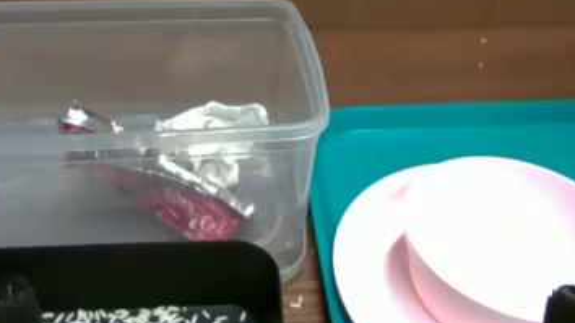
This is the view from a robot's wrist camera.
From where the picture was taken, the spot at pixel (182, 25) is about 39.2 cm away.
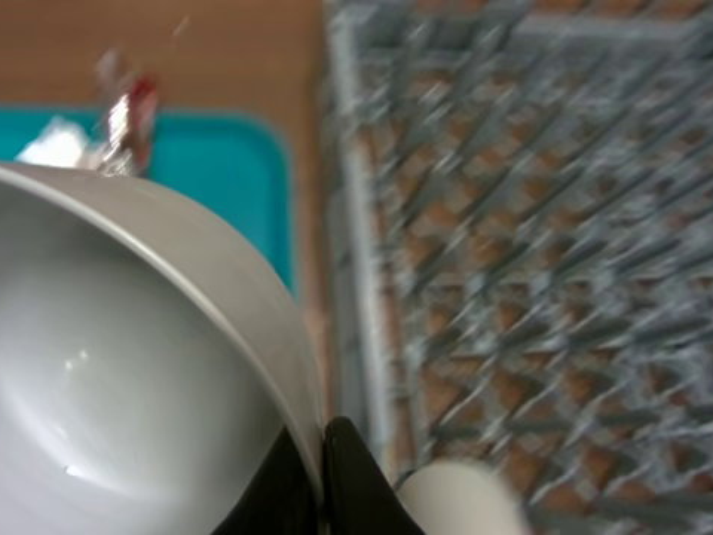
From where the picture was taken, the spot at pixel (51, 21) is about 39.0 cm away.
